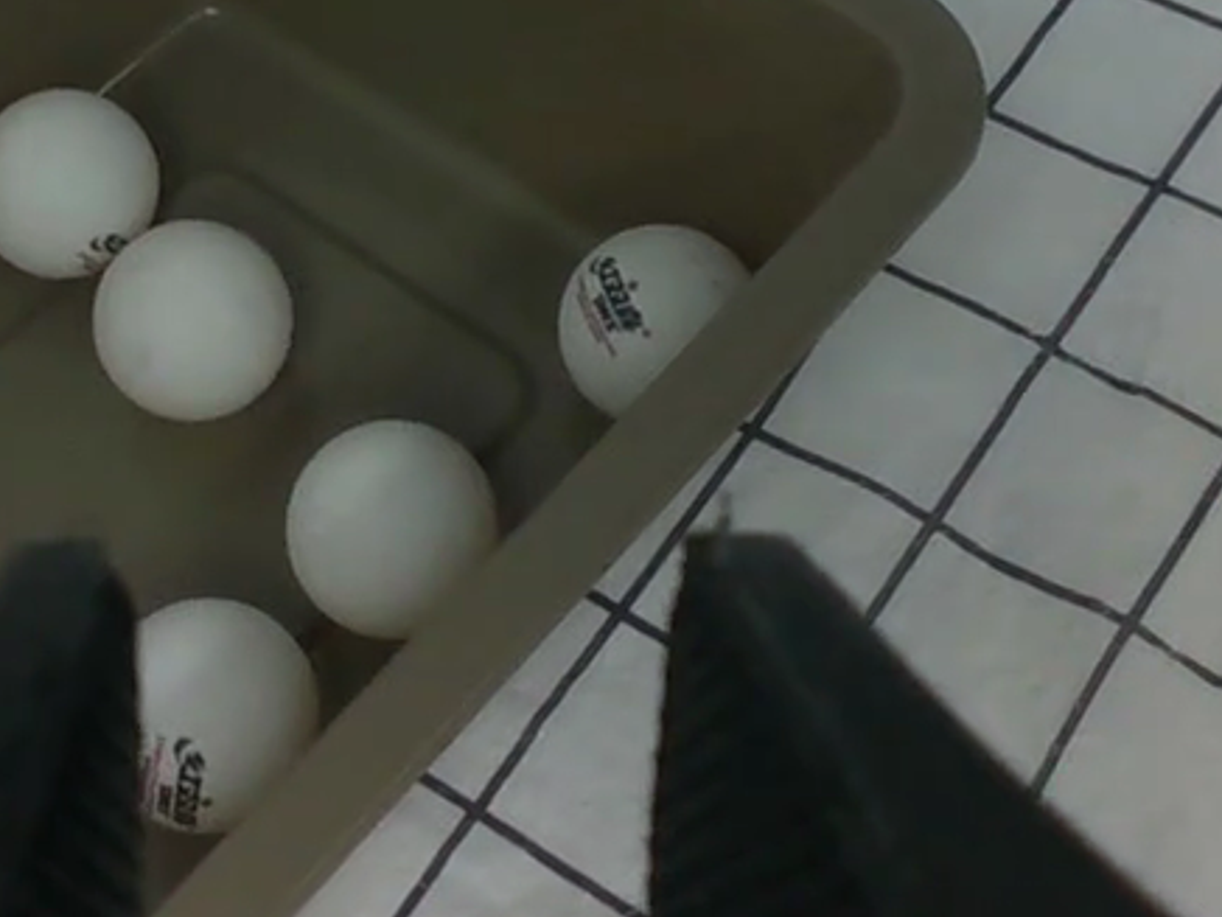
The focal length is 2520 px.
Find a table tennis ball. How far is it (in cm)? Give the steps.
Position in the image: (396, 522)
Edge pixels: (309, 598), (462, 446)
Size in the image = √((462 − 309)² + (598 − 446)²) = 216 px
Physical size ≈ 4.0 cm
Distance = focal length × physical size / size in the image = 2520 × 4.0 / 216 = 46.7 cm
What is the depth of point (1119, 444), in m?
0.493
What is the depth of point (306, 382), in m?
0.522
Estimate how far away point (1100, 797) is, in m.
0.448
